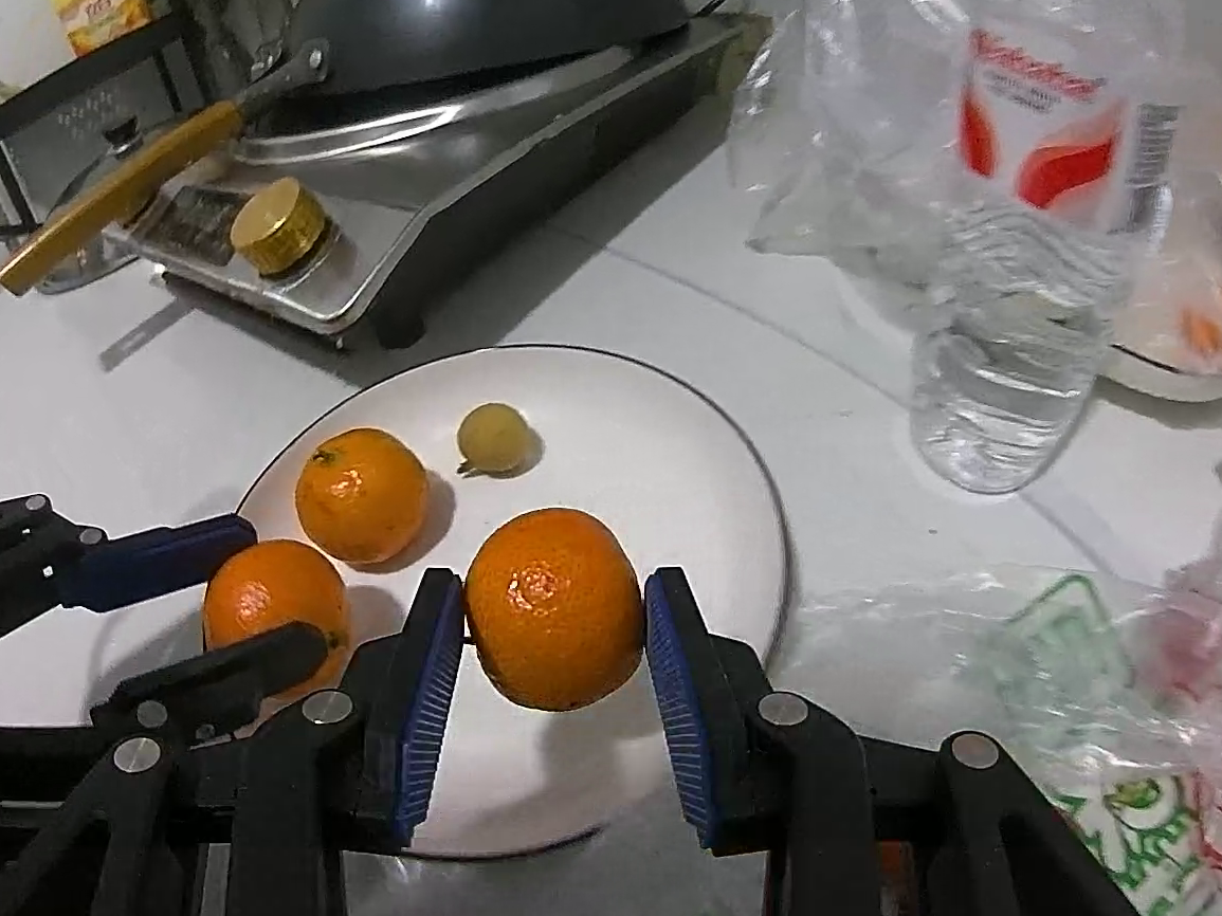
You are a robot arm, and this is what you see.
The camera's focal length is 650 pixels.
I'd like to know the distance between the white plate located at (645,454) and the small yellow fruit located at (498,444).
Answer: About 4.9 cm apart.
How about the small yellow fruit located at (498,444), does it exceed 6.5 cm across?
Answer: No
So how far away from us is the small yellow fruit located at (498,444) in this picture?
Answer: I'd say 21.9 cm.
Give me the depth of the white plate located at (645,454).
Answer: It's roughly 21.5 cm from the lens.
